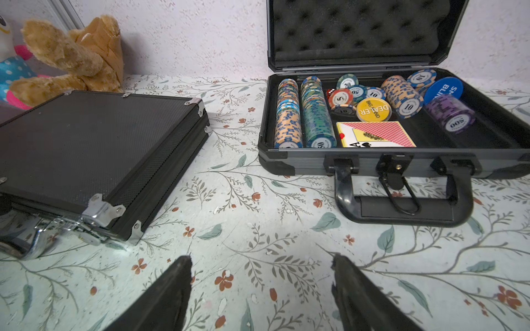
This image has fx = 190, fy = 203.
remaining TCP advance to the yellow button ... 24 centimeters
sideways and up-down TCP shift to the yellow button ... 18 centimeters right / 2 centimeters up
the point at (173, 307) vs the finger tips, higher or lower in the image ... lower
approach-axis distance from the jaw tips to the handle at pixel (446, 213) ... 9 centimeters
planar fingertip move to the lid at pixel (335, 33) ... 13 centimeters right / 13 centimeters up
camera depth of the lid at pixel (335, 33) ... 35 centimeters
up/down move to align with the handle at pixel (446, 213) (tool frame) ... 4 centimeters down
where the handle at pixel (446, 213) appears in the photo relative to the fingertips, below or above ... above
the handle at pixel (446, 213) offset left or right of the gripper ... 19 centimeters right
